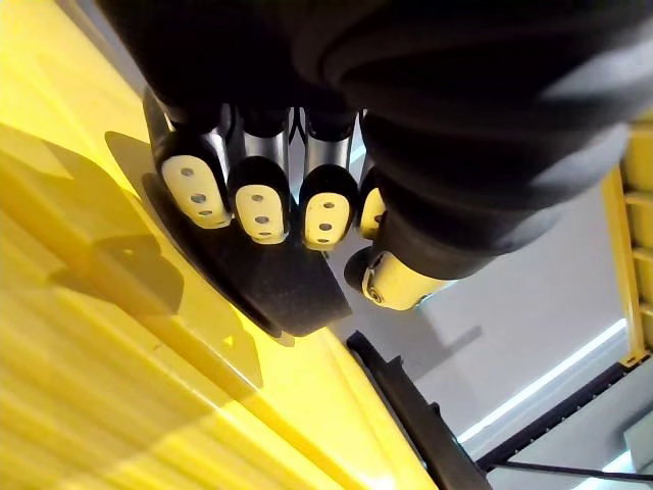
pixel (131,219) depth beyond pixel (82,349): 0.04 m.
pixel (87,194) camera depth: 0.09 m.
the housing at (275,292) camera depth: 0.16 m.
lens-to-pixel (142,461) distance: 0.08 m.
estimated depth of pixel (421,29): 0.04 m.
